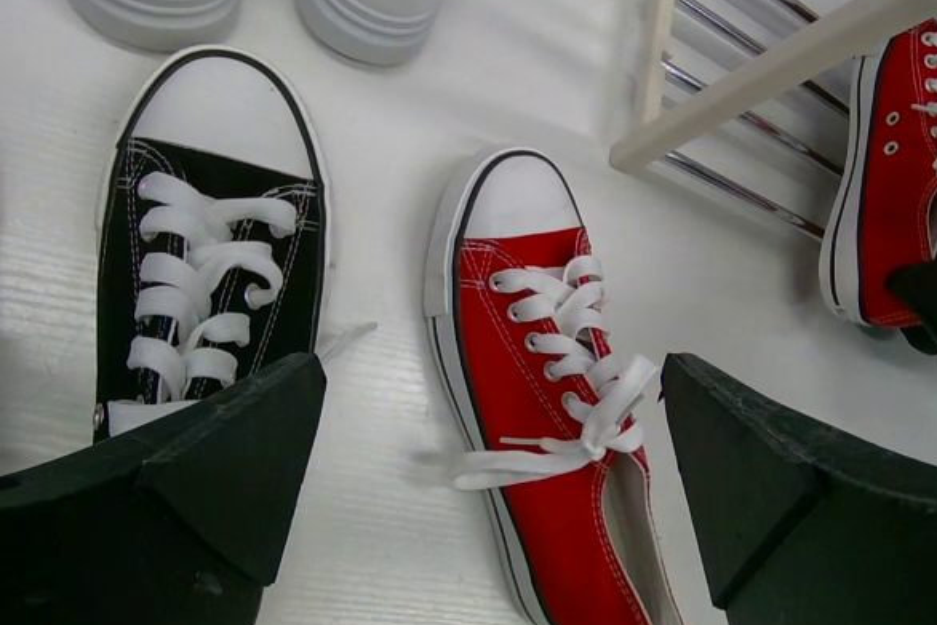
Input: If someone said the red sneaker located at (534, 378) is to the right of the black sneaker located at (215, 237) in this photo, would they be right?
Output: yes
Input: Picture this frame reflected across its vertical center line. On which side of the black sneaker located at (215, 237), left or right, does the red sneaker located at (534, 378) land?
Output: left
